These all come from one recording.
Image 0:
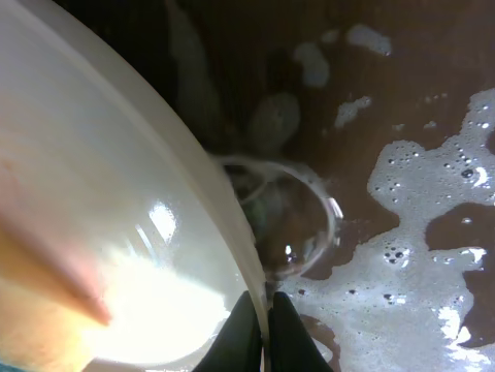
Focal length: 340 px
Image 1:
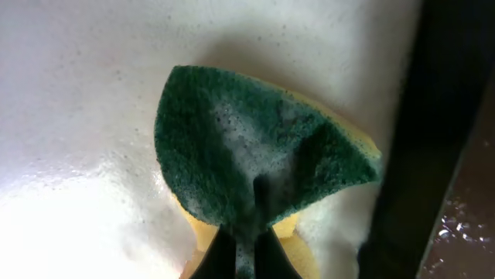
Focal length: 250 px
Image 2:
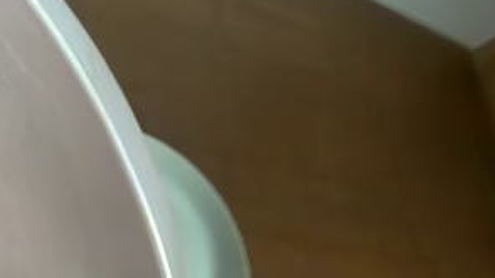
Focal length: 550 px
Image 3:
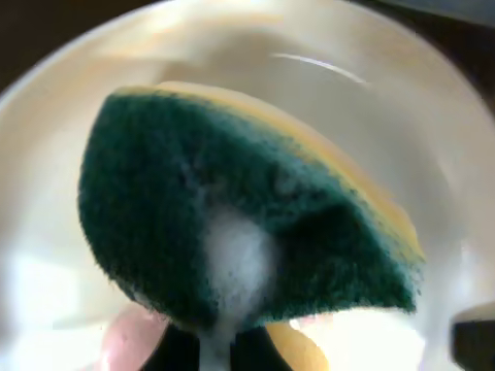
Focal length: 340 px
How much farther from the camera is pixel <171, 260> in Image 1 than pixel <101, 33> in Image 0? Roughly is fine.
4 centimeters
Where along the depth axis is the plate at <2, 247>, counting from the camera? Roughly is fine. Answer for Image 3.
9 centimeters
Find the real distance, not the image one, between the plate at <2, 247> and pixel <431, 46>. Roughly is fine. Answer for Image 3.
16 centimeters
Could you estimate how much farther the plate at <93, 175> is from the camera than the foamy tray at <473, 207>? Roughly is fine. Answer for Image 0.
2 centimeters
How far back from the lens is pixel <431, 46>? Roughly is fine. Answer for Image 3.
13 centimeters
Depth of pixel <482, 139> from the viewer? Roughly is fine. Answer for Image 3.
14 centimeters
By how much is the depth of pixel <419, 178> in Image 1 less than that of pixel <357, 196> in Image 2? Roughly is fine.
44 centimeters
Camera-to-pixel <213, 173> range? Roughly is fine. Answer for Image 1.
7 centimeters
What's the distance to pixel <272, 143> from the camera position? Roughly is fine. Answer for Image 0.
7 centimeters
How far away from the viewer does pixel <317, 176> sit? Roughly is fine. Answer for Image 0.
8 centimeters
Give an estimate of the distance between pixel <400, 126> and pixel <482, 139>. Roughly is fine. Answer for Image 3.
4 centimeters
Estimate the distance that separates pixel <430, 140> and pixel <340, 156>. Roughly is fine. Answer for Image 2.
17 centimeters
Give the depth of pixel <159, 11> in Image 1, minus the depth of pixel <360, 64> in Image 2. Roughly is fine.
-54 centimeters
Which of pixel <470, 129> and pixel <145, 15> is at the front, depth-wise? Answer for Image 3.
pixel <145, 15>
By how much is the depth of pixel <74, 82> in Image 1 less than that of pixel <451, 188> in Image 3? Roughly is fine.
4 centimeters
